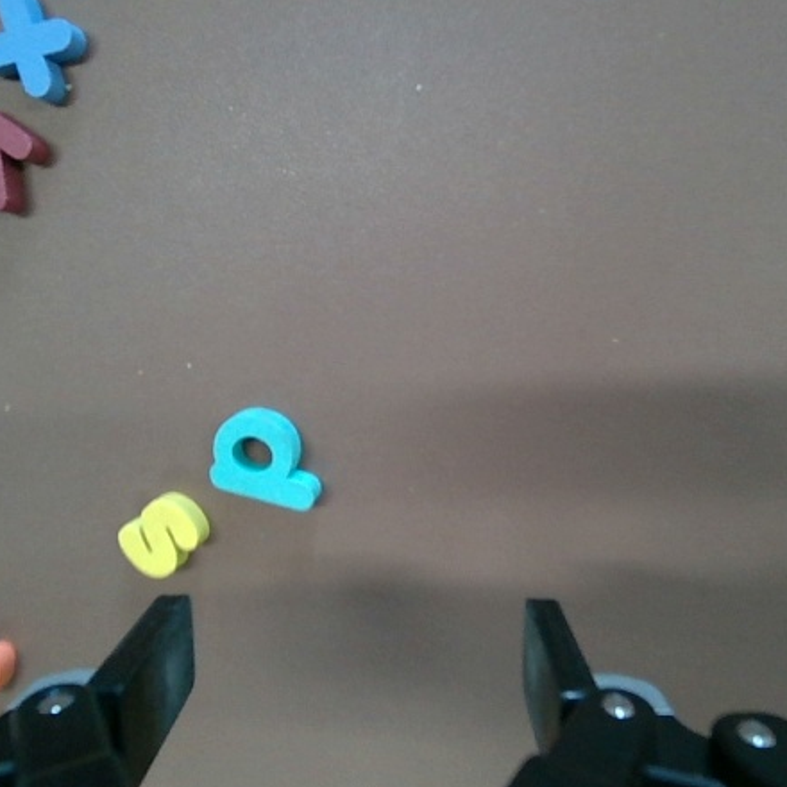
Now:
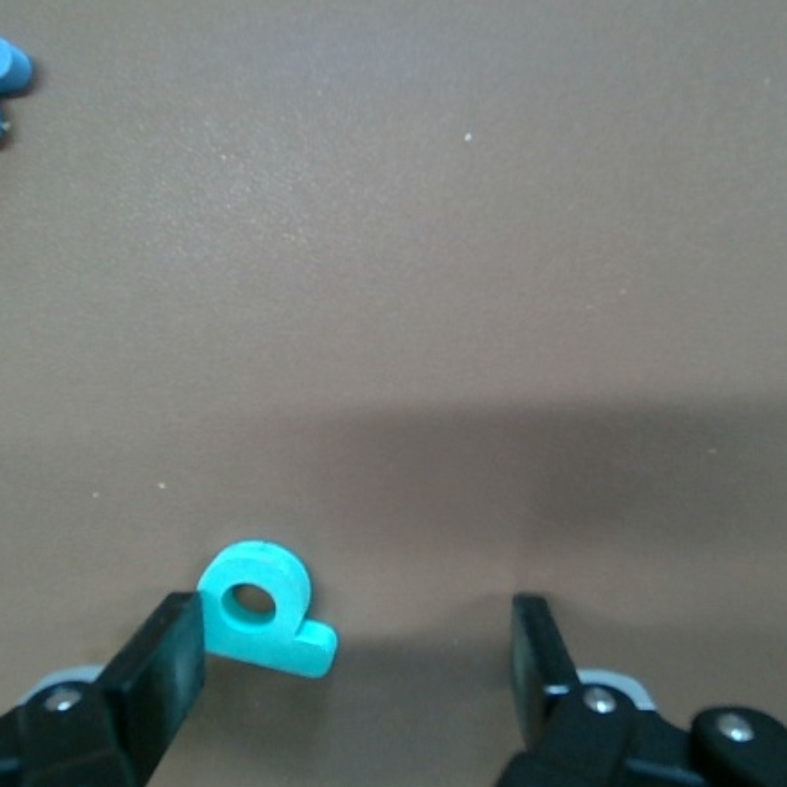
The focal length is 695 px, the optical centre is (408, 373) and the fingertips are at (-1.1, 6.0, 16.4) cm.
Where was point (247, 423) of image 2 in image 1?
[252, 317]
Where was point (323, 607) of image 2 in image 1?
[311, 462]
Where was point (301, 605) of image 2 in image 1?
[292, 456]
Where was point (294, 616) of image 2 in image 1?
[286, 464]
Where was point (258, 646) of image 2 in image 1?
[259, 486]
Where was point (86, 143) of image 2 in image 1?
[128, 99]
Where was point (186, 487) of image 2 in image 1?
[208, 367]
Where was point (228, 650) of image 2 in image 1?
[236, 488]
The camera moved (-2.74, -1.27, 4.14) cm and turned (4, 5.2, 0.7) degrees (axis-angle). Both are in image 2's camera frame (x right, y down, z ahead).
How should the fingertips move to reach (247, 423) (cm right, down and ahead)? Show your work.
Match in image 1: (252, 317)
Lens distortion: small
Corrected for the turn = (252, 317) rotated by (-4, -5.2, -0.7) degrees = (184, 367)
Shift in x = 184 - 247 = -63 px
Pixels from centre = 184 - 408 = -224 px
Depth = (focal length * move right - pixels from centre * move ahead) / shift = (695 * (-2.74) - (-224) * 4.14) / (-63) = (-1904.3 - (-927.36)) / (-63) = -976.94 / (-63) = 15.5 cm
Right of the camera = (x - centre x) * depth / focal length = (247 - 408) * 15.5 / 695 = -3.6 cm
Down from the camera = (y - centre y) * depth / focal length = (423 - 373) * 15.5 / 695 = 1.1 cm
From the fingertips = (right, down, depth) - fingertips = (-3.6, 1.1, 15.5) - (-1.1, 6.0, 16.4) = (-2.5, -4.9, -0.9) cm
Between the fingers? no
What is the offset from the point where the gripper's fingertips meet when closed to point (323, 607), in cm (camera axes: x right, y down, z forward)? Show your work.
Match in image 1: (311, 462)
Lens distortion: small
Corrected for the turn = (311, 462) rotated by (-4, -5.2, -0.7) degrees = (246, 515)
Shift in y = 515 - 607 = -92 px
Pixels from centre = 515 - 373 = 142 px
Depth = (focal length * move down - pixels from centre * move ahead) / shift = (695 * (-1.27) - 142 * 4.14) / (-92) = (-882.65 - 587.88) / (-92) = -1470.53 / (-92) = 16.0 cm
Right of the camera = (x - centre x) * depth / focal length = (323 - 408) * 16.0 / 695 = -2.0 cm
Down from the camera = (y - centre y) * depth / focal length = (607 - 373) * 16.0 / 695 = 5.4 cm
From the fingertips = (right, down, depth) - fingertips = (-2.0, 5.4, 16.0) - (-1.1, 6.0, 16.4) = (-0.9, -0.6, -0.4) cm
Between the fingers? yes
